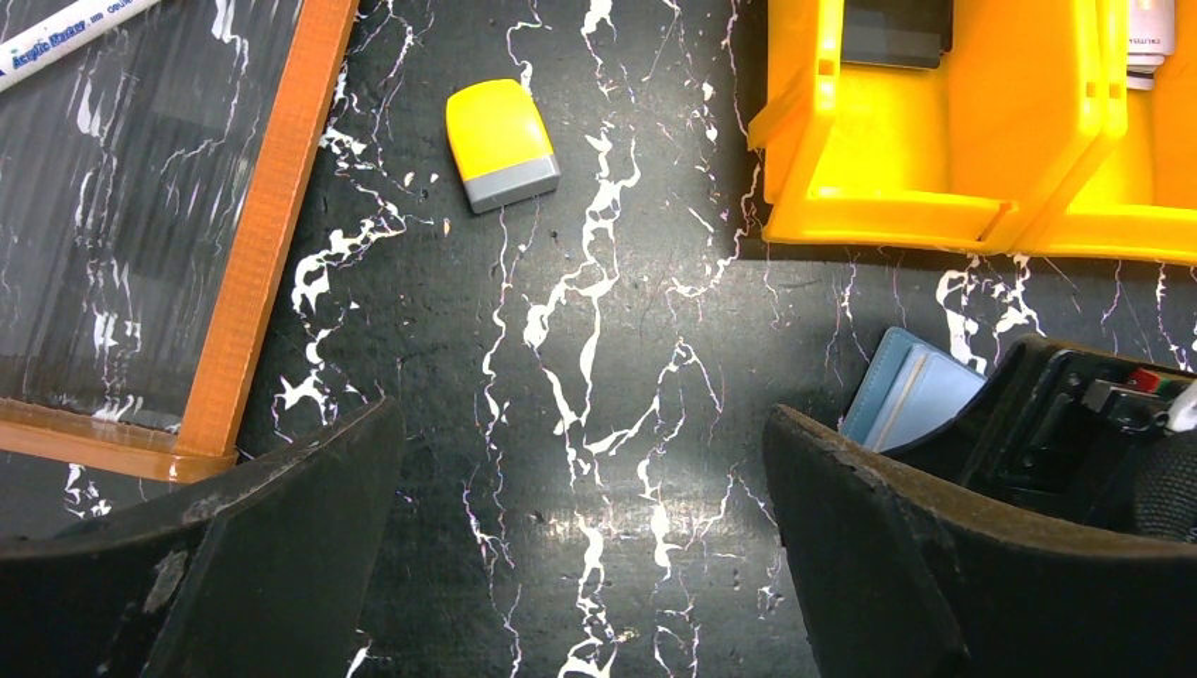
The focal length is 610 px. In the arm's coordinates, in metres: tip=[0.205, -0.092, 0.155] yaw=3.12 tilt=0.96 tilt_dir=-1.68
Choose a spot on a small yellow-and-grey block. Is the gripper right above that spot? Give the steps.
Small yellow-and-grey block: pixel (500, 144)
Going straight down, the gripper lands at: (545, 405)
Offset right in the image ≈ -0.023 m
Offset up in the image ≈ 0.117 m
Image right, in the arm's axes = (cos(yaw), sin(yaw)) = (cos(3.12), sin(3.12)) = (-1.000, 0.022)
Image up, in the arm's axes = (-sin(yaw), cos(yaw)) = (-0.022, -1.000)
Move = offset right × image right + offset up × image up = -0.023 × (-1.000, 0.022) + 0.117 × (-0.022, -1.000) = (0.020, -0.118) m
Goal = tip + move = (0.205, -0.092) + (0.020, -0.118) = (0.225, -0.210) m
Length of the move = √(0.020² + (-0.118)²) = 0.120 m
Lined up (within 0.02 m)? 0.120 ≥ 0.02, so no
